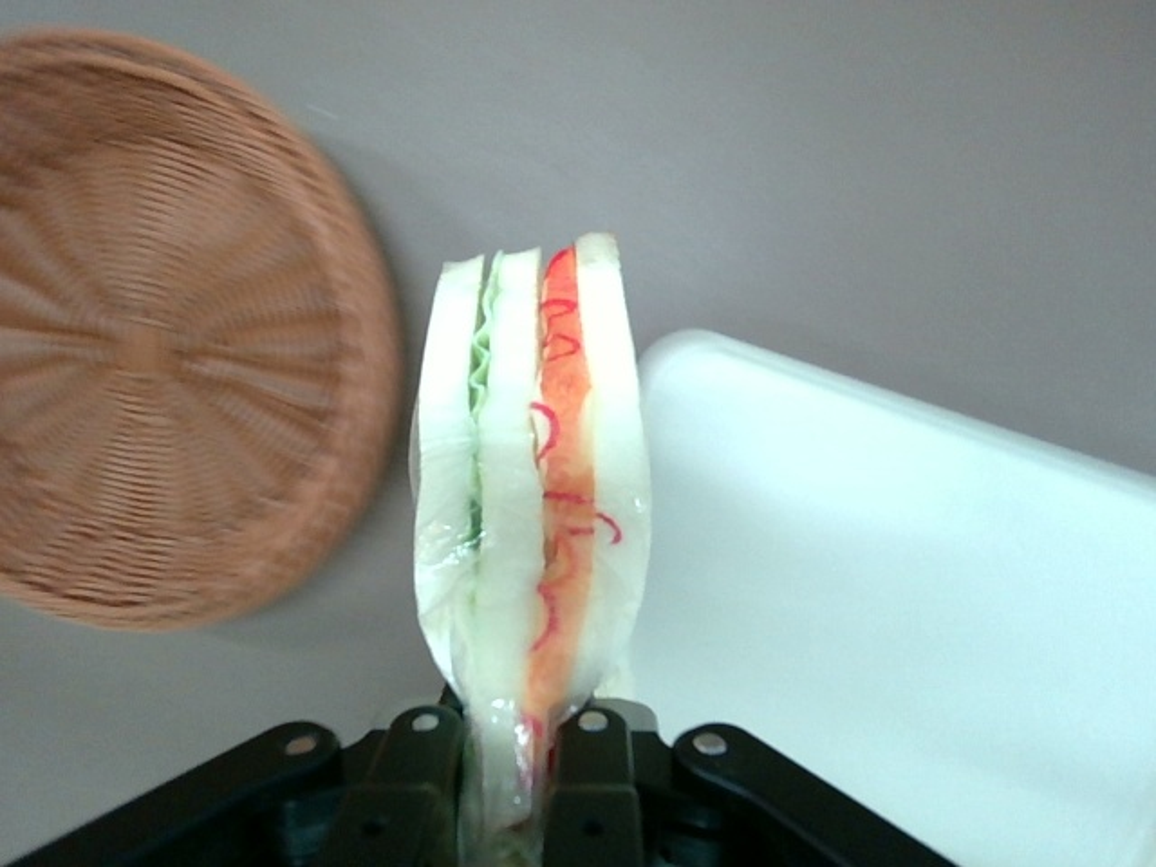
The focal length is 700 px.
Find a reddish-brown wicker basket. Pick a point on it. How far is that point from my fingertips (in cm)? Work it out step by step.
Where the fingertips would meet: pixel (530, 667), depth ≈ 16.3 cm
Reddish-brown wicker basket: pixel (203, 356), depth ≈ 38.1 cm
Ahead = object depth - fingertip depth = 38.1 - 16.3 = 21.8 cm
Right of the fingertips ≈ -19.5 cm
Down from the fingertips ≈ -10.0 cm
Distance = √(ahead² + right² + down²) = √(21.8² + (-19.5)² + (-10.0)²) = 30.9 cm
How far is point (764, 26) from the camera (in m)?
0.356
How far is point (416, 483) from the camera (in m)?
0.151
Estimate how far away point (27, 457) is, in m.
0.397
